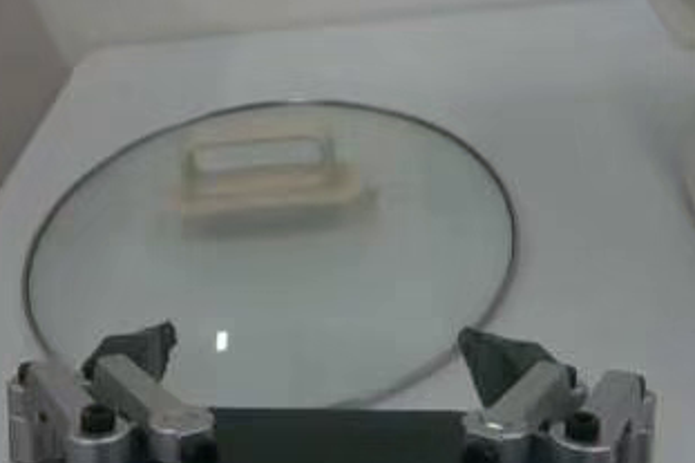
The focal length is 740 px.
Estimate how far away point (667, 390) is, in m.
0.310
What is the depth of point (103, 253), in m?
0.427
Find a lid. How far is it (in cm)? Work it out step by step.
Pixel: (296, 227)
Edge pixels: (30, 254), (515, 254)
Size in the image = 515 - 30 = 485 px
Real size ≈ 27.7 cm
Depth = focal length * real size / size in the image = 740 * 27.7 / 485 = 42.3 cm
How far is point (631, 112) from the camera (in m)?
0.482
